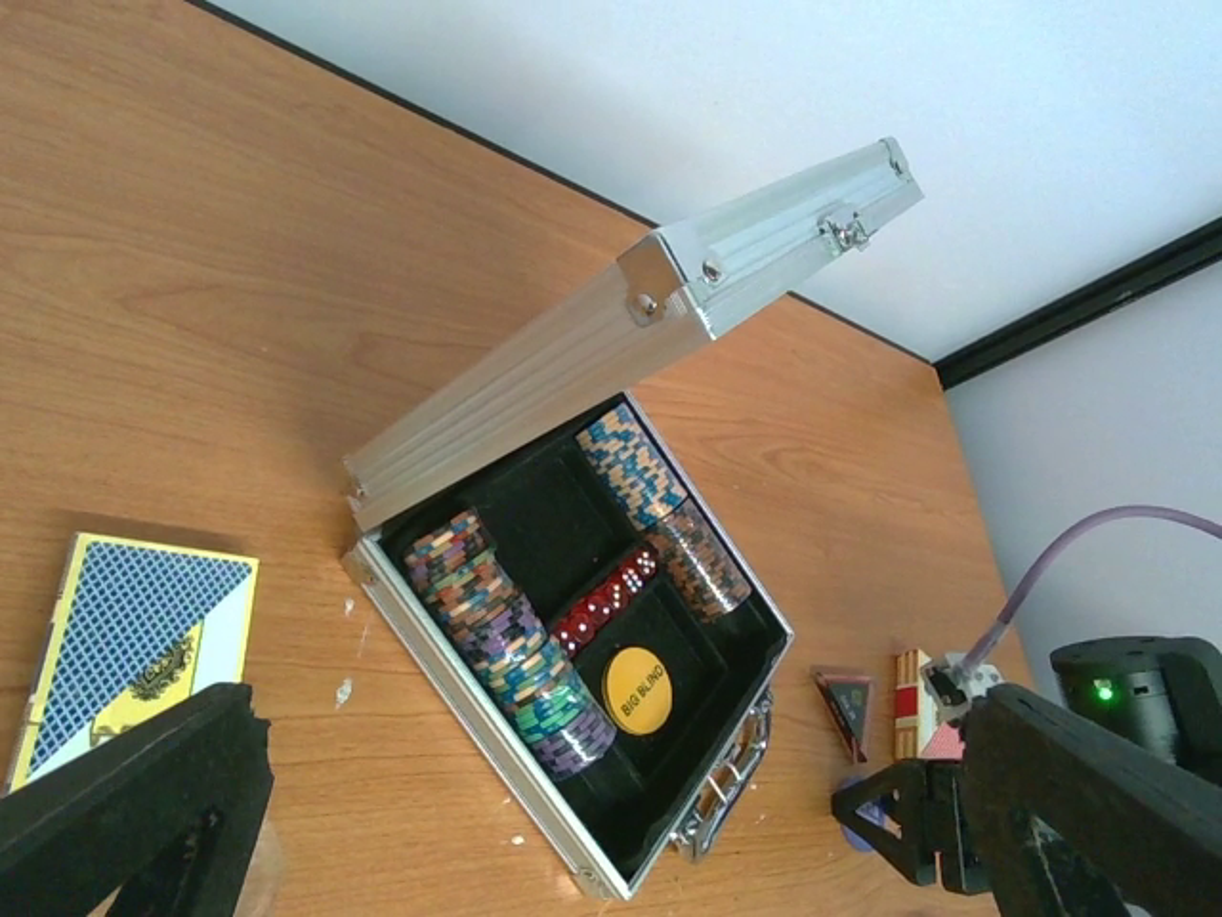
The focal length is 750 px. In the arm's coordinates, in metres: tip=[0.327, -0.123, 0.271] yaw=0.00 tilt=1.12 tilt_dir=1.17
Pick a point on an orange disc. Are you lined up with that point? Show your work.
Orange disc: at (634, 692)
Going straight down, the gripper lands at: (174, 844)
Gap right in the picture ~ 0.210 m
Gap up in the picture ~ 0.086 m
Picture right, in the arm's axes = (cos(yaw), sin(yaw)) = (cos(0.00), sin(0.00)) = (1.000, 0.000)
Picture up, in the arm's axes = (-sin(yaw), cos(yaw)) = (0.000, 1.000)
Move = gap right * picture right + gap up * picture up = 0.210 * (1.000, 0.000) + 0.086 * (0.000, 1.000) = (0.210, 0.086) m
New position = tip + move = (0.327, -0.123) + (0.210, 0.086) = (0.537, -0.037) m
Distance to move = sqrt(0.210**2 + 0.086**2) = 0.227 m
Lined up (within 0.02 m)? 0.227 >= 0.02, so no
